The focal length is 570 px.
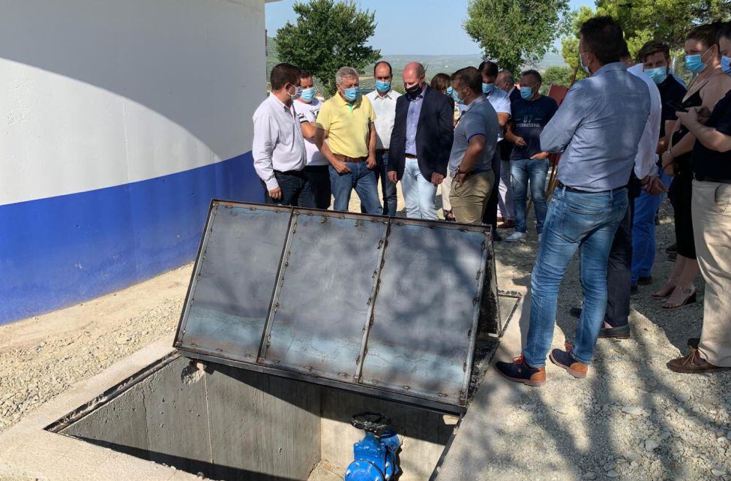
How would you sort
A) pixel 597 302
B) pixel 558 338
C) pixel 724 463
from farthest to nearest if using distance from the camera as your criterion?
1. pixel 558 338
2. pixel 597 302
3. pixel 724 463

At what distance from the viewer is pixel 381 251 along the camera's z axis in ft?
10.5

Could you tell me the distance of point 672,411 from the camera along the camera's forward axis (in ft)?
10.0

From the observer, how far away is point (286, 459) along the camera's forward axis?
5.05m

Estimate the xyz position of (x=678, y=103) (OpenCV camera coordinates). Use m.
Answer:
(2.54, -1.10, 4.59)

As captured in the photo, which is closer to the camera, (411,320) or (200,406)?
(411,320)

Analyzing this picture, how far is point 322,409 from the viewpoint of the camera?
541 cm

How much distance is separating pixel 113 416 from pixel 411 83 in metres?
3.74

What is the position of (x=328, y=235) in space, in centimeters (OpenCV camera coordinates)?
(-22, -3, 335)

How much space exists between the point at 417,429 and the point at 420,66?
3.34 meters

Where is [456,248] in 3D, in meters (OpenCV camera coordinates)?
(0.49, 0.04, 3.07)

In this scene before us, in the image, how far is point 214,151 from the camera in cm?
665

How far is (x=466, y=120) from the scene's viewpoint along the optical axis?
4.37 meters

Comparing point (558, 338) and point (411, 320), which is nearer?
point (411, 320)

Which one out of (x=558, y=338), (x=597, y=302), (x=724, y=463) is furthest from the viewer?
(x=558, y=338)

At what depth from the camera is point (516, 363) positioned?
3.42 meters

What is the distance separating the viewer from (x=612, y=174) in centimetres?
293

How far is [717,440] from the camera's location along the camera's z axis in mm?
2804

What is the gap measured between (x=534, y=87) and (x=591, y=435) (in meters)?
4.61

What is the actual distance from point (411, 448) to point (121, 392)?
8.21 ft

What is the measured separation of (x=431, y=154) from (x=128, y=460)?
11.7 feet

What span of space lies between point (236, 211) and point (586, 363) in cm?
235

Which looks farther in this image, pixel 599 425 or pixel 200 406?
pixel 200 406
